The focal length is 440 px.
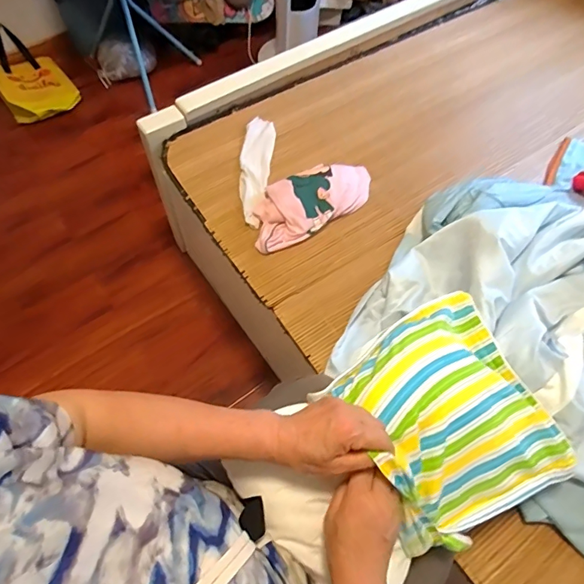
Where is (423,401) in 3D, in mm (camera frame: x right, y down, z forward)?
(154, 128, 513)

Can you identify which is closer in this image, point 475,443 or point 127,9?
point 475,443

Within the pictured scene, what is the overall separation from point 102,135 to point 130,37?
0.381 meters

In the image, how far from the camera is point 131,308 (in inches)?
49.54

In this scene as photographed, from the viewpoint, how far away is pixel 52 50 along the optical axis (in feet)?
5.568

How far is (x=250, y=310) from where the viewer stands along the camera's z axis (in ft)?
4.206

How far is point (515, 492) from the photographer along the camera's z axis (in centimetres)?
58.2

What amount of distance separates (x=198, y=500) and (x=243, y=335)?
3.005 ft

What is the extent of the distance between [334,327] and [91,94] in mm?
1389

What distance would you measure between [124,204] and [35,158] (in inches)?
13.02

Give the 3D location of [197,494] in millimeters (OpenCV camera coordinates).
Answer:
(-77, 165, 357)

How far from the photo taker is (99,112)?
5.173 feet

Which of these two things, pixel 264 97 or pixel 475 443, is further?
pixel 264 97

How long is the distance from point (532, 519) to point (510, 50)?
120.0cm

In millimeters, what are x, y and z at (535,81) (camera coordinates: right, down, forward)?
(655, -565, 1180)

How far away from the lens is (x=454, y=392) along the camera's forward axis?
0.540 meters

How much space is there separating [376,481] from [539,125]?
40.23 inches

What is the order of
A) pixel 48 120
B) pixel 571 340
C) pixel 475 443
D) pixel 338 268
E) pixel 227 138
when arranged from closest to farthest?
pixel 475 443 → pixel 571 340 → pixel 338 268 → pixel 227 138 → pixel 48 120

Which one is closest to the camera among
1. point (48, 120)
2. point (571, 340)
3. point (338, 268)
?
point (571, 340)

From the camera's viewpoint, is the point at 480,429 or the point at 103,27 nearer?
the point at 480,429

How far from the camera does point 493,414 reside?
0.570 metres

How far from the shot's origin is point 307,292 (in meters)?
0.855

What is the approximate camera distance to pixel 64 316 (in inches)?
48.00
